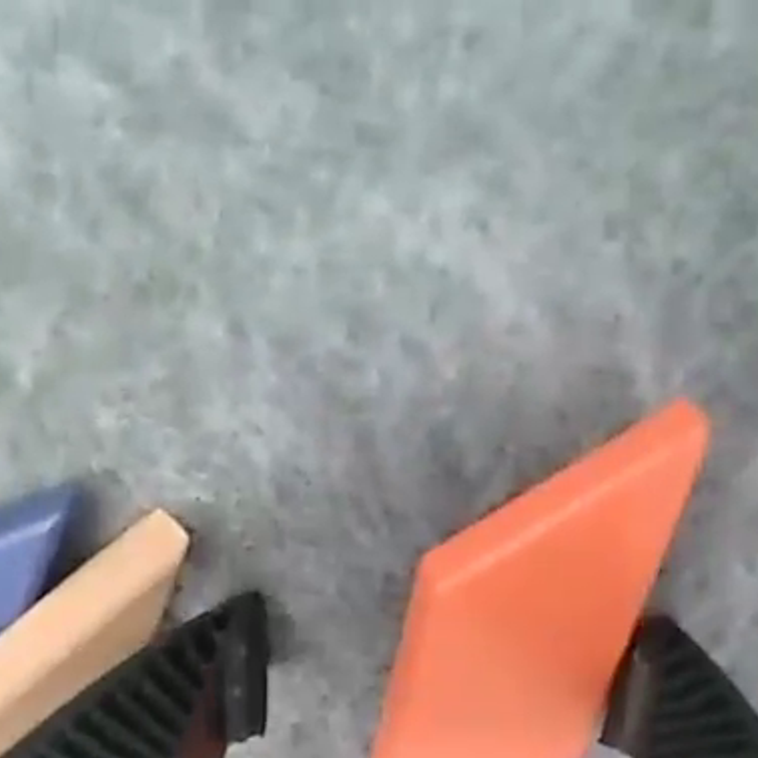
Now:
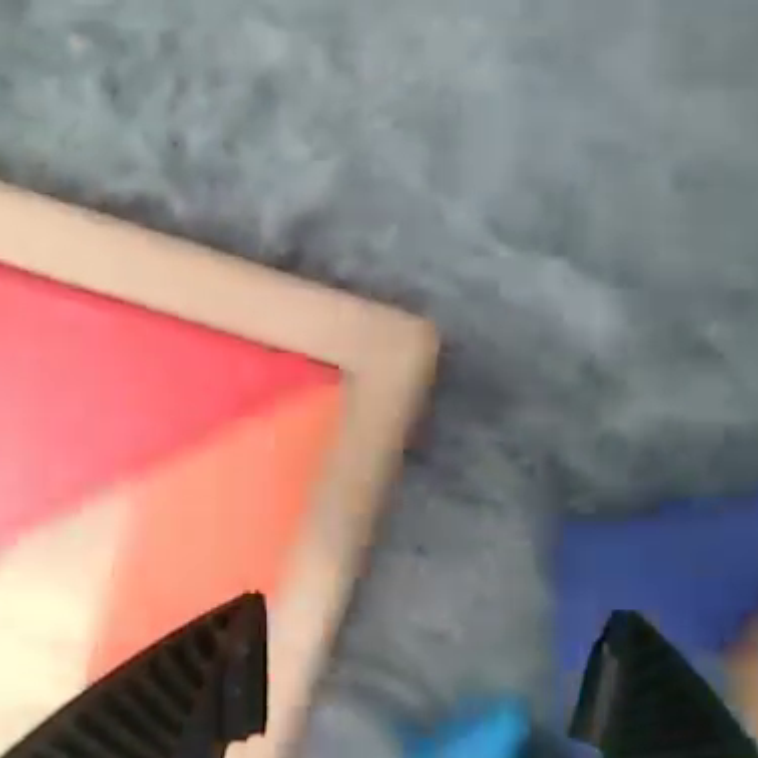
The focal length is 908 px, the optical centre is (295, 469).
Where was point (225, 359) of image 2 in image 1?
out of view
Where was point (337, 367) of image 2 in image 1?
out of view
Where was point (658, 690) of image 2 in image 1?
on the gripper
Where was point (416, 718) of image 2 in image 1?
out of view
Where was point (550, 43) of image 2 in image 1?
out of view
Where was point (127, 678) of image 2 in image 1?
on the gripper
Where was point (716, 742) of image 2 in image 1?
on the gripper
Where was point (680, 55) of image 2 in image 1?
out of view
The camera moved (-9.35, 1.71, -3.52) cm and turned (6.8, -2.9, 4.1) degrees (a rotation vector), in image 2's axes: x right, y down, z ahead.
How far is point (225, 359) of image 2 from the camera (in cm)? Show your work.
Match in image 1: out of view, so can't triangulate
Depth by eye ≈ 13.1 cm
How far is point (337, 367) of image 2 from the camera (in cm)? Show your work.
Match in image 1: out of view, so can't triangulate
Depth by eye ≈ 13.1 cm
